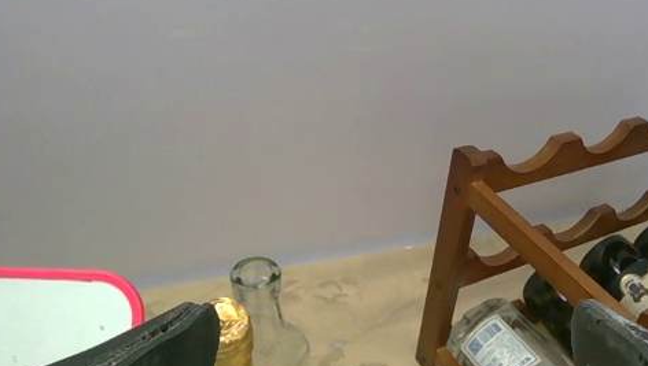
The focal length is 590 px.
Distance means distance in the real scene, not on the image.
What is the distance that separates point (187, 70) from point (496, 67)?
338mm

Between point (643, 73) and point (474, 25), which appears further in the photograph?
point (643, 73)

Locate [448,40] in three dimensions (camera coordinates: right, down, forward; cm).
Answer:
(13.7, -15.5, 63.8)

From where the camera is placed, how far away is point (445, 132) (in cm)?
70.5

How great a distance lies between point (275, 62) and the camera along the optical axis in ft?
1.988

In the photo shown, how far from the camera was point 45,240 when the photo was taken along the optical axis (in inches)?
25.83

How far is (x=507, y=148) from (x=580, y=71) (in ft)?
0.433

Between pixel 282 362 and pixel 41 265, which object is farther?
pixel 41 265

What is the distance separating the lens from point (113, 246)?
26.77 inches

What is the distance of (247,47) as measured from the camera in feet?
1.940

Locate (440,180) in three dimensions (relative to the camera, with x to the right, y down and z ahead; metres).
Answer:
(0.150, -0.004, 0.746)

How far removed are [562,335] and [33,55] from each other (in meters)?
0.565

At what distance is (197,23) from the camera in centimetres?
56.9

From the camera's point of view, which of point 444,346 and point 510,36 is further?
point 510,36

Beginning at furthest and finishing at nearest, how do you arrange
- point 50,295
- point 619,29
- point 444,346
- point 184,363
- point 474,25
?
point 619,29
point 474,25
point 444,346
point 50,295
point 184,363

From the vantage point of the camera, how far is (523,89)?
70.0 centimetres

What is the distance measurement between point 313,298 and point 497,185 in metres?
0.298

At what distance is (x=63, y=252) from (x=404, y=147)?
0.387 m

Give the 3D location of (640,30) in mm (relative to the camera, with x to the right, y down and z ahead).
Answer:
(397, -194, 696)

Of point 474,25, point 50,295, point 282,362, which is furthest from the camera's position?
point 474,25

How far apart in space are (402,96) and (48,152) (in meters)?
0.356

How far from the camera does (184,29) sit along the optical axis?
1.869 feet

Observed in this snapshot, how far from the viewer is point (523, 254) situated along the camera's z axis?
0.421 m
